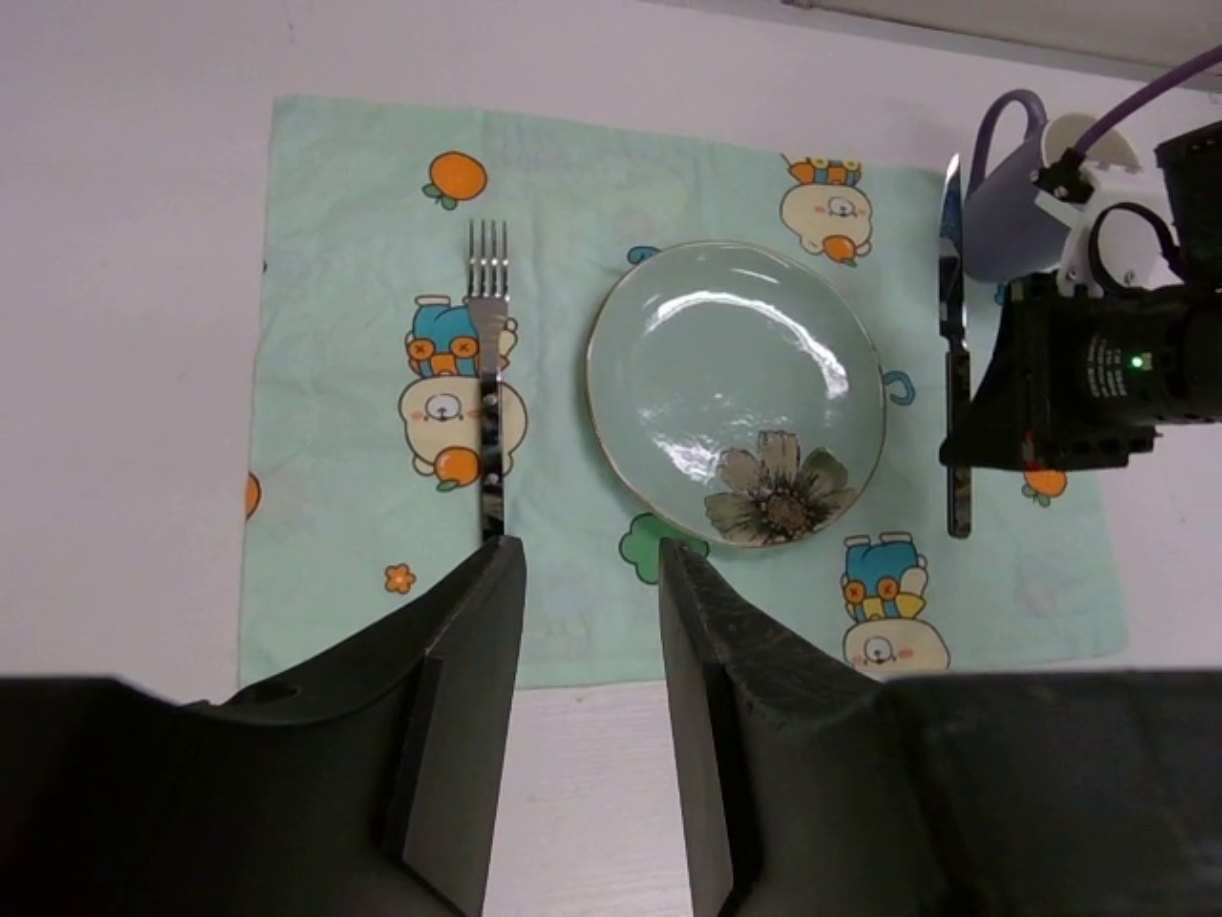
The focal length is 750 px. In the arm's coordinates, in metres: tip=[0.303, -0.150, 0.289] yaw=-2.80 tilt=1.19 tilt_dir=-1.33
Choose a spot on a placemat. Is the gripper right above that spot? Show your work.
Placemat: pixel (363, 511)
Where the gripper would land: (483, 639)
Error right in the picture ≈ -0.068 m
Error up in the picture ≈ 0.068 m
Picture right, in the arm's axes = (cos(yaw), sin(yaw)) = (cos(-2.80), sin(-2.80)) = (-0.942, -0.335)
Picture up, in the arm's axes = (-sin(yaw), cos(yaw)) = (0.335, -0.942)
Move = error right × picture right + error up × picture up = -0.068 × (-0.942, -0.335) + 0.068 × (0.335, -0.942) = (0.087, -0.041) m
Target = tip + move = (0.303, -0.150) + (0.087, -0.041) = (0.390, -0.191) m
Length of the move = √(0.087² + (-0.041)²) = 0.096 m
Lined up (within 0.02 m)? 0.096 ≥ 0.02, so no
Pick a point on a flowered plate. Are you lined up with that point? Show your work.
Flowered plate: pixel (736, 377)
Where the gripper would land: (483, 639)
Error right in the picture ≈ 0.150 m
Error up in the picture ≈ 0.164 m
Picture right, in the arm's axes = (cos(yaw), sin(yaw)) = (cos(-2.80), sin(-2.80)) = (-0.942, -0.335)
Picture up, in the arm's axes = (-sin(yaw), cos(yaw)) = (0.335, -0.942)
Move = error right × picture right + error up × picture up = 0.150 × (-0.942, -0.335) + 0.164 × (0.335, -0.942) = (-0.086, -0.205) m
Target = tip + move = (0.303, -0.150) + (-0.086, -0.205) = (0.217, -0.355) m
Length of the move = √((-0.086)² + (-0.205)²) = 0.222 m
Lined up (within 0.02 m)? 0.222 ≥ 0.02, so no
